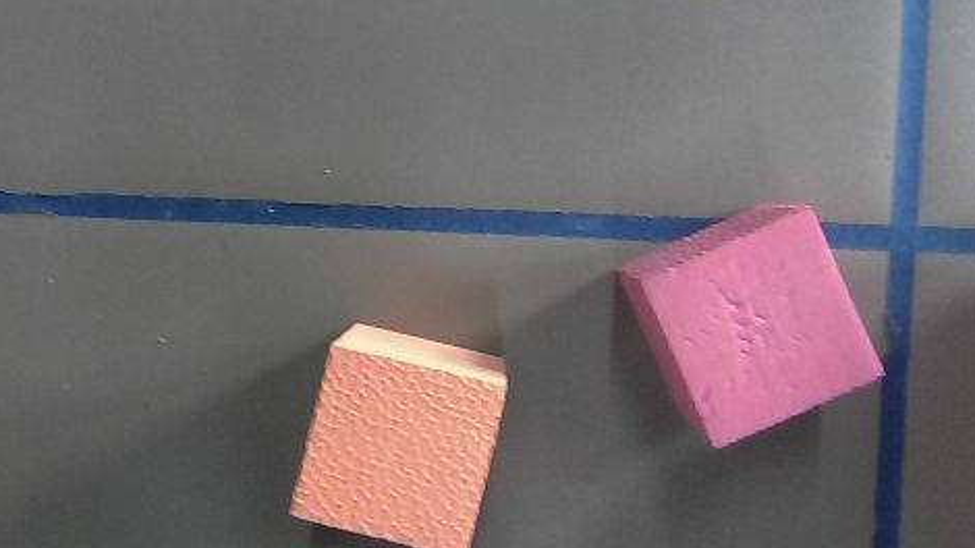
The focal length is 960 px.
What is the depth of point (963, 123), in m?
0.36
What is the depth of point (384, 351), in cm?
32.7
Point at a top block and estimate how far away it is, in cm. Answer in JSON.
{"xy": [403, 439], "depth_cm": 31.8}
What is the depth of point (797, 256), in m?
0.31
